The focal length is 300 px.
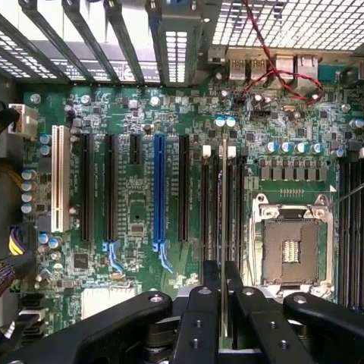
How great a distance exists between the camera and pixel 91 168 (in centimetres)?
25.3

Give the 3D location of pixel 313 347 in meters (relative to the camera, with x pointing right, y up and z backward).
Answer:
(0.044, -0.055, -0.095)

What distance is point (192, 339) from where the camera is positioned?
0.076m

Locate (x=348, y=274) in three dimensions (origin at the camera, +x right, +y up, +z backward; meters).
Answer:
(0.151, -0.084, -0.260)

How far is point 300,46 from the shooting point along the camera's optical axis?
0.219 meters

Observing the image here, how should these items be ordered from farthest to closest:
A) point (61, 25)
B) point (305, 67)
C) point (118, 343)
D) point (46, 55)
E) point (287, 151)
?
point (287, 151)
point (305, 67)
point (46, 55)
point (61, 25)
point (118, 343)

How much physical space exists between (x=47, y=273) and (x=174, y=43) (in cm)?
20.8

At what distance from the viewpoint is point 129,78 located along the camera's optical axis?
0.245 metres

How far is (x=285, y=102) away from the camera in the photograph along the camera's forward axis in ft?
0.857

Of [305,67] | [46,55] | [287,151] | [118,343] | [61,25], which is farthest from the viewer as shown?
[287,151]

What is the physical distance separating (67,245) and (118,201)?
57mm

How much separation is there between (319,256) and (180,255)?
0.124 m

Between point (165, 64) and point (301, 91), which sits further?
point (301, 91)

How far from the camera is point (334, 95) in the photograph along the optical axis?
0.262 meters

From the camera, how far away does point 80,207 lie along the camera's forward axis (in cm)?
25.1

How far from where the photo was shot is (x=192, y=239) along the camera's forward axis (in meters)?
0.259

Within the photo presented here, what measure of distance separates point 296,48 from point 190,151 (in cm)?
11.6

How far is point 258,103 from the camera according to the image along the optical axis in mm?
255

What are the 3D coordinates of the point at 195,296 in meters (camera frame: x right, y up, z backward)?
(0.005, -0.041, -0.107)

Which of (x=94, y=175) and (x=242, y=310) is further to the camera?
(x=94, y=175)

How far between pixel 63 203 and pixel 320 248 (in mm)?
224

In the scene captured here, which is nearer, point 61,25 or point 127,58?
point 61,25

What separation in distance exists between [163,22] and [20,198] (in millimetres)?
192
